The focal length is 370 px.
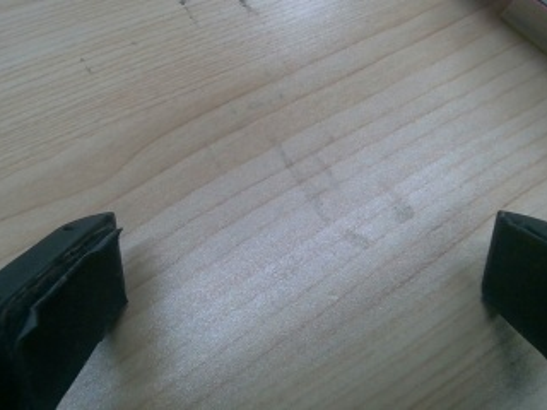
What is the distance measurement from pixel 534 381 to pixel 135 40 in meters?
0.160

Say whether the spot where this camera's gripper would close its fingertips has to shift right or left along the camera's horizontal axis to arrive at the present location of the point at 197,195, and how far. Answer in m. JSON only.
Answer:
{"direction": "left", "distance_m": 0.029}

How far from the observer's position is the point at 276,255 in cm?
10.3

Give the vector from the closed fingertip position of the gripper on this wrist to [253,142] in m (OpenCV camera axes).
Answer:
(-0.013, -0.027, 0.004)

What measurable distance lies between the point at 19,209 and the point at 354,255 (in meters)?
0.098

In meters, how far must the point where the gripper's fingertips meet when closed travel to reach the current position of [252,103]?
0.045

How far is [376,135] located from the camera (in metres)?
0.119

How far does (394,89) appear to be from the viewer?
0.415 feet

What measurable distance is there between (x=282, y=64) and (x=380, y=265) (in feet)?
0.251

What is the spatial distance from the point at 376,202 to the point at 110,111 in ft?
0.297

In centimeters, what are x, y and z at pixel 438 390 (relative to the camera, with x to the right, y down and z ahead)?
(4.0, 4.5, 9.0)

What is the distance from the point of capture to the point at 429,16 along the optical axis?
0.141 meters

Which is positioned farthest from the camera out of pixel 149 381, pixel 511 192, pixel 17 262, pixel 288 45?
pixel 288 45

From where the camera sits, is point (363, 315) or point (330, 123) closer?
point (363, 315)

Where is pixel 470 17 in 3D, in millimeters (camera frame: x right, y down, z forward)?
(75, -71, 141)

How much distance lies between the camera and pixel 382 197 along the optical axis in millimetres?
110

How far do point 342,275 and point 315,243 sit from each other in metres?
0.011

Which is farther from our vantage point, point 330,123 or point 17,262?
point 330,123

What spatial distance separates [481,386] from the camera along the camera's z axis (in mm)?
91

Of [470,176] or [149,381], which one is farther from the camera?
[470,176]

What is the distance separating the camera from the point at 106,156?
0.115m

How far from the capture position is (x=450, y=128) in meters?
0.121

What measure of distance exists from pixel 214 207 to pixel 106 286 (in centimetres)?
4.0

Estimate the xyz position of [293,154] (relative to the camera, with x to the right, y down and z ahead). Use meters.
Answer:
(0.006, -0.016, 0.116)

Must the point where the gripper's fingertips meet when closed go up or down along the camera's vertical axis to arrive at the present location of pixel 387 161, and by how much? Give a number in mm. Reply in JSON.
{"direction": "up", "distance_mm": 21}

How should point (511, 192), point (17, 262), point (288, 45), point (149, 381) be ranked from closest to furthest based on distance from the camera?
point (17, 262), point (149, 381), point (511, 192), point (288, 45)

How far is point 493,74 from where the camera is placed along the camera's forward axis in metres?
0.130
